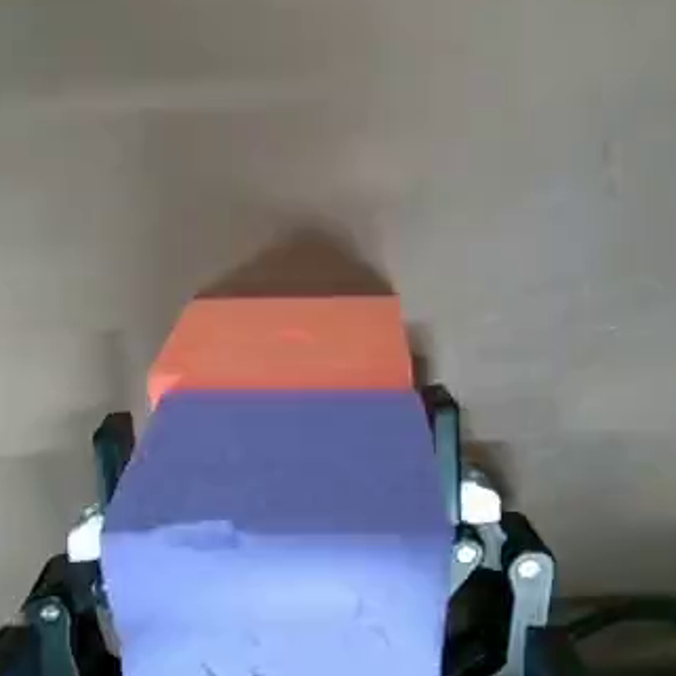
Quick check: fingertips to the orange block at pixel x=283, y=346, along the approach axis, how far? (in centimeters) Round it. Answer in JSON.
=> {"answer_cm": 5}
